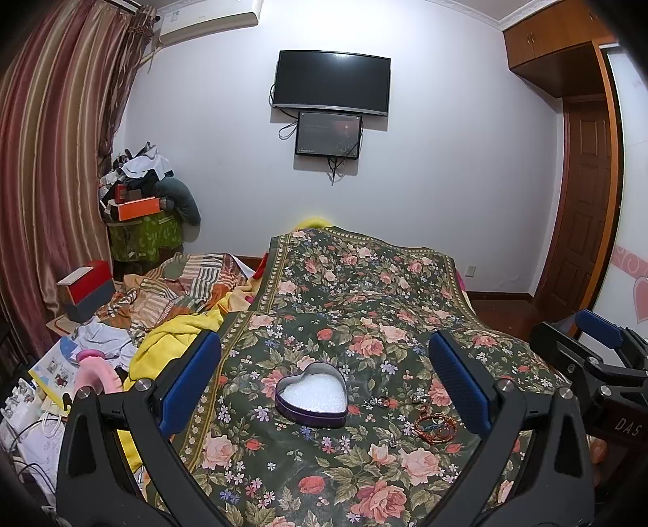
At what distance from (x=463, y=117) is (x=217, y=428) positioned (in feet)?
6.363

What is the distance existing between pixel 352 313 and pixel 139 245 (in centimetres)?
137.8

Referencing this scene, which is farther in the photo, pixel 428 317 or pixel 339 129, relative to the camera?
pixel 339 129

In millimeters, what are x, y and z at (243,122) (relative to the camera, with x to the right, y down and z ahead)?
(-526, -891, 1360)

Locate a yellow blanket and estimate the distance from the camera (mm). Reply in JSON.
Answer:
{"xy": [170, 340], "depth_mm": 413}

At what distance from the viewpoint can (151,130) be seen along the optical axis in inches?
52.27

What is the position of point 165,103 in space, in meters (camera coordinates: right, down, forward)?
(-1.170, -1.156, 1.266)

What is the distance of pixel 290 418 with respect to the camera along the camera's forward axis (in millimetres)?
266

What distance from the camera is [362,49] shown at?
1173mm

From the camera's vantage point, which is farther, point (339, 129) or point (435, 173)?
point (435, 173)

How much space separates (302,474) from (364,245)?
2.693 feet

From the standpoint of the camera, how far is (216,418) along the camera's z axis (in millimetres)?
263

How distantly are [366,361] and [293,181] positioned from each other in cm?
134.2

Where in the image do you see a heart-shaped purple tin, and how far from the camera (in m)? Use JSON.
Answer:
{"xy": [310, 395], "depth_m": 0.287}

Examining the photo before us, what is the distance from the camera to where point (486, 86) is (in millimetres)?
1194

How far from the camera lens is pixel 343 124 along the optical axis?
1.307 m

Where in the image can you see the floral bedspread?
[357, 307]

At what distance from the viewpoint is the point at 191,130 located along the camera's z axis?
135.7 cm

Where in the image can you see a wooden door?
[587,211]

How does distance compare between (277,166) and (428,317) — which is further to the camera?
(277,166)

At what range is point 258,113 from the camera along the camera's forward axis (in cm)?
134.1
